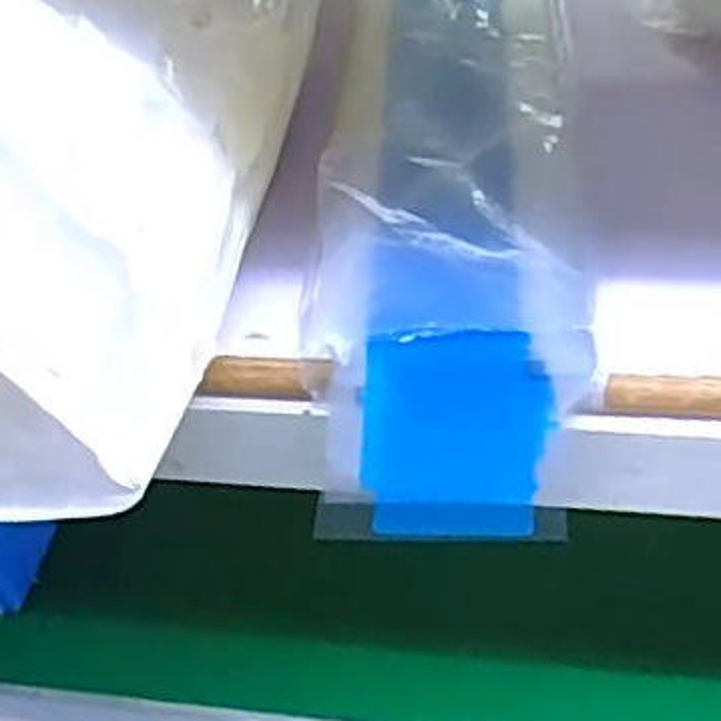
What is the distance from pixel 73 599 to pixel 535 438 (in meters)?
0.379

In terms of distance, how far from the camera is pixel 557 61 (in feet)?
1.352

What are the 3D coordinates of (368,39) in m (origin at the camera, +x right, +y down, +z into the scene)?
(0.003, -0.116, 0.424)

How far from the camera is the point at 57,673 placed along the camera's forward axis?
61.3cm

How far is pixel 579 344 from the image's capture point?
324 millimetres

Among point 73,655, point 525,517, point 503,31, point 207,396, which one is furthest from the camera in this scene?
point 73,655

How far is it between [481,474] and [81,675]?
0.388 meters

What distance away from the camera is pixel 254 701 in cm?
63.4

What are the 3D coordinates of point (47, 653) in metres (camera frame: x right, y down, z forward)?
(-0.171, 0.160, 0.610)

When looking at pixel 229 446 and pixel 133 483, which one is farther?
pixel 229 446

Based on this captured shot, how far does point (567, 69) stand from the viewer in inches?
16.06

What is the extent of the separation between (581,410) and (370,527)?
0.069m

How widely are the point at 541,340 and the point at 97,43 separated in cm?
14.1

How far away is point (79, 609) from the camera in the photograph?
612 mm

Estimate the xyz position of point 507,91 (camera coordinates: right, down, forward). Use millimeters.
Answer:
(49, -90, 394)

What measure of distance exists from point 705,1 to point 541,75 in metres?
0.072

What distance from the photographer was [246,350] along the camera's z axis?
0.356 metres

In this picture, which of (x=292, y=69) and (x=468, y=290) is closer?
(x=468, y=290)

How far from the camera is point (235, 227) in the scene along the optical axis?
13.07 inches

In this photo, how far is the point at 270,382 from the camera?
350 mm

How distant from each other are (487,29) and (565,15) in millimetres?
35

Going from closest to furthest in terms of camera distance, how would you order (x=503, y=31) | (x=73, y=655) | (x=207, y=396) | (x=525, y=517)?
(x=525, y=517)
(x=207, y=396)
(x=503, y=31)
(x=73, y=655)

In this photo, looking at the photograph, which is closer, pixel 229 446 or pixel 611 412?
pixel 611 412
